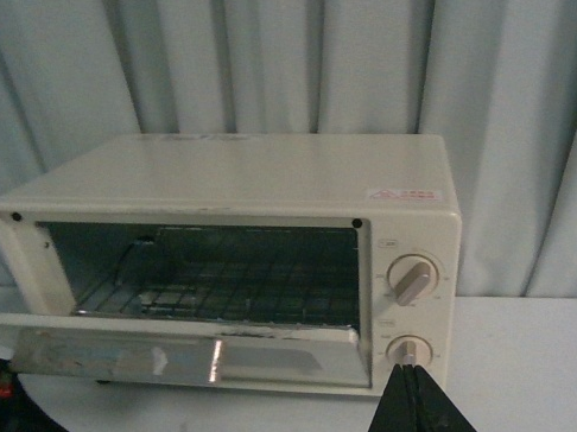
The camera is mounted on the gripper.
- Which way is the small red label at (405, 195), left or right of the gripper jaws? Answer in a sentence.
- With respect to the fingers, the small red label at (405, 195) is located on the right.
- Suppose you drive the end effector forward by 10 centimetres. Would you still come up short of the small red label at (405, 195)? (Y/N)
- Y
